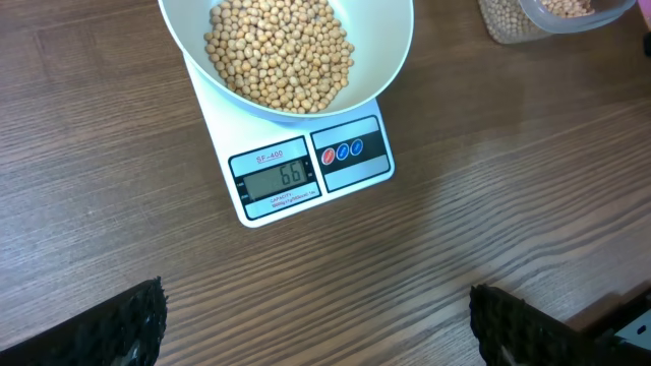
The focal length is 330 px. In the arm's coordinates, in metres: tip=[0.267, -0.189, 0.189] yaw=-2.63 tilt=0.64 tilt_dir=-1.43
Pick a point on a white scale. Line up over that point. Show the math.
White scale: at (295, 164)
Going straight down, the gripper lands at: (264, 250)
Offset right in the image: about 0.022 m
Offset up in the image: about 0.075 m
Image right, in the arm's axes = (cos(yaw), sin(yaw)) = (cos(-2.63), sin(-2.63)) = (-0.872, -0.490)
Image up, in the arm's axes = (-sin(yaw), cos(yaw)) = (0.490, -0.872)
Move = offset right * image right + offset up * image up = 0.022 * (-0.872, -0.490) + 0.075 * (0.490, -0.872) = (0.018, -0.076) m
Goal = tip + move = (0.267, -0.189) + (0.018, -0.076) = (0.285, -0.265) m
Length of the move = sqrt(0.018^2 + (-0.076)^2) = 0.078 m
Already lined up (within 0.02 m)? 0.078 >= 0.02, so no
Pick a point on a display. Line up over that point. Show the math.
Display: at (279, 178)
Going straight down, the gripper lands at: (264, 250)
Offset right in the image: about 0.008 m
Offset up in the image: about 0.062 m
Image right, in the arm's axes = (cos(yaw), sin(yaw)) = (cos(-2.63), sin(-2.63)) = (-0.872, -0.490)
Image up, in the arm's axes = (-sin(yaw), cos(yaw)) = (0.490, -0.872)
Move = offset right * image right + offset up * image up = 0.008 * (-0.872, -0.490) + 0.062 * (0.490, -0.872) = (0.023, -0.058) m
Goal = tip + move = (0.267, -0.189) + (0.023, -0.058) = (0.290, -0.247) m
Length of the move = sqrt(0.023^2 + (-0.058)^2) = 0.062 m
Already lined up (within 0.02 m)? 0.062 >= 0.02, so no
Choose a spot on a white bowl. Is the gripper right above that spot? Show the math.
White bowl: at (376, 19)
Going straight down, the gripper lands at: (264, 250)
Offset right in the image: about 0.078 m
Offset up in the image: about 0.189 m
Image right, in the arm's axes = (cos(yaw), sin(yaw)) = (cos(-2.63), sin(-2.63)) = (-0.872, -0.490)
Image up, in the arm's axes = (-sin(yaw), cos(yaw)) = (0.490, -0.872)
Move = offset right * image right + offset up * image up = 0.078 * (-0.872, -0.490) + 0.189 * (0.490, -0.872) = (0.025, -0.203) m
Goal = tip + move = (0.267, -0.189) + (0.025, -0.203) = (0.292, -0.392) m
Length of the move = sqrt(0.025^2 + (-0.203)^2) = 0.205 m
Lined up (within 0.02 m)? 0.205 >= 0.02, so no
